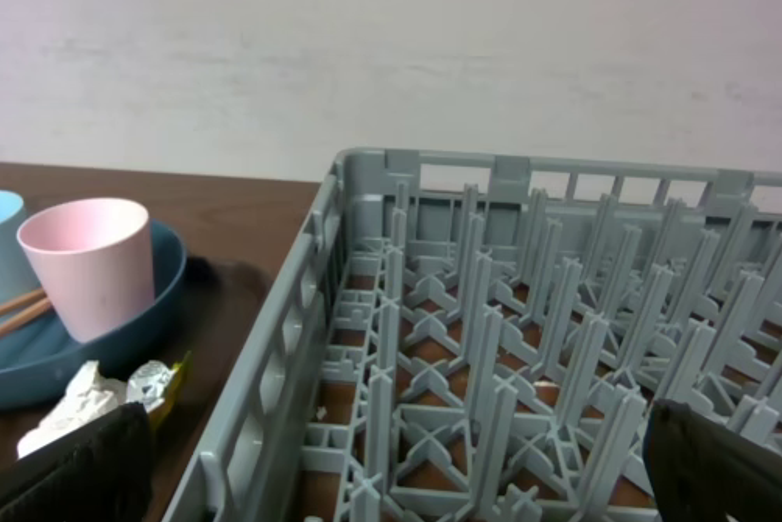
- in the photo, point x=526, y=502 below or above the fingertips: below
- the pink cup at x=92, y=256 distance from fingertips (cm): 27
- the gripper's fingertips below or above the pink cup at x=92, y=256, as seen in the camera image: below
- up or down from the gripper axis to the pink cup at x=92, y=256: down
